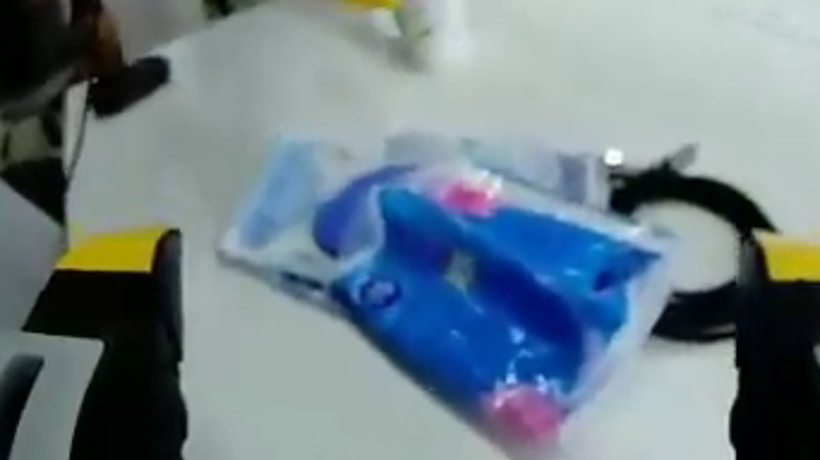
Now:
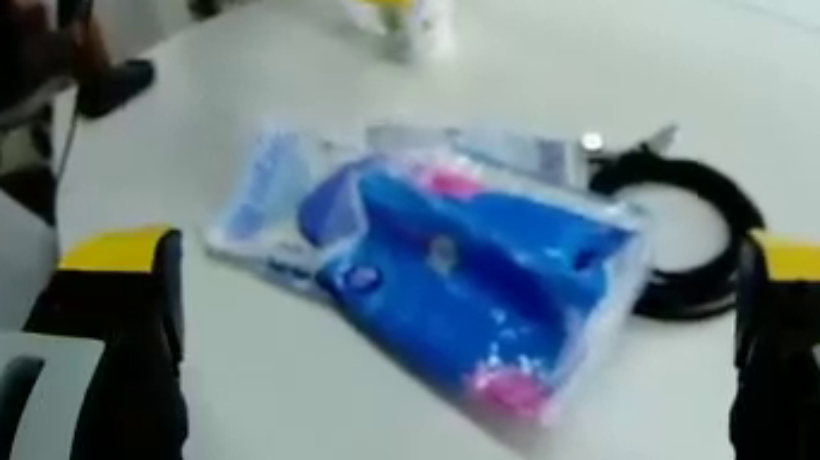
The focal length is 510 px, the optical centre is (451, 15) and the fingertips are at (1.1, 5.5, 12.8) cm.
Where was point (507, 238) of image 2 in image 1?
[527, 257]
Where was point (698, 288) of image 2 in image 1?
[714, 307]
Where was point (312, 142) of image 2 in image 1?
[329, 151]
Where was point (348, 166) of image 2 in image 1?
[366, 178]
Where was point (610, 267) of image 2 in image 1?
[631, 289]
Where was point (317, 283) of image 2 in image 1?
[332, 295]
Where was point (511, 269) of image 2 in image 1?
[531, 288]
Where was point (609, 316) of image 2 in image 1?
[629, 338]
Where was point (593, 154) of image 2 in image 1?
[613, 170]
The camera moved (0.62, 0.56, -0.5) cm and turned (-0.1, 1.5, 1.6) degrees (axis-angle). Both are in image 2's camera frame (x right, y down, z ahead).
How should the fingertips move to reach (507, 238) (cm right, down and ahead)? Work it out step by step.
In image 1: (527, 257)
Lens distortion: too large to triangulate
Depth ≈ 20.0 cm
Right of the camera ≈ 2.3 cm
Down from the camera ≈ 9.4 cm
From the fingertips = (right, down, depth) - fingertips = (2.3, 9.4, 20.0) - (1.1, 5.5, 12.8) = (1.2, 3.9, 7.2) cm
Between the fingers? no
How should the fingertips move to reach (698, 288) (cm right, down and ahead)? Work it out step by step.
In image 1: (714, 307)
Lens distortion: too large to triangulate
Depth ≈ 19.1 cm
Right of the camera ≈ 11.4 cm
Down from the camera ≈ 12.7 cm
From the fingertips = (right, down, depth) - fingertips = (11.4, 12.7, 19.1) - (1.1, 5.5, 12.8) = (10.3, 7.2, 6.3) cm
Between the fingers? no
